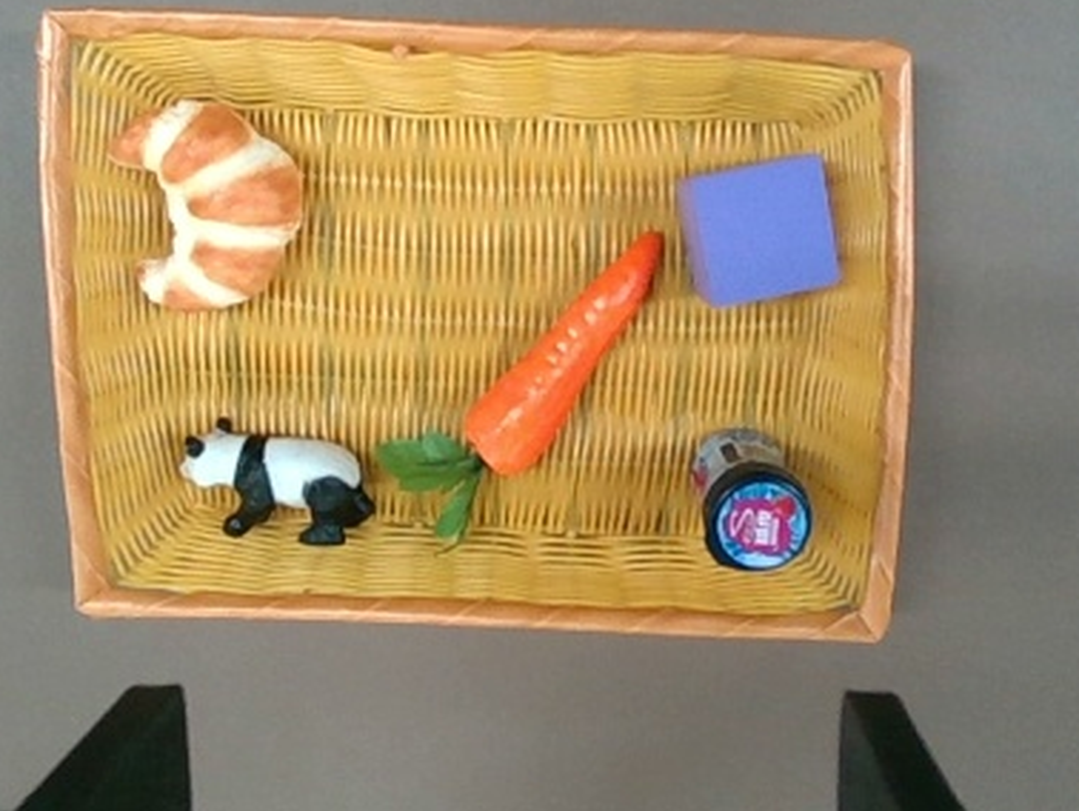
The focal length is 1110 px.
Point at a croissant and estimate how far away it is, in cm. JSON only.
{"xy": [226, 175], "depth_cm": 51.3}
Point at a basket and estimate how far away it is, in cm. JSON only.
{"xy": [480, 161], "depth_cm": 56.0}
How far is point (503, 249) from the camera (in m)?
0.57
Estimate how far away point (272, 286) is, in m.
0.56
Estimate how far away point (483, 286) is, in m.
0.57
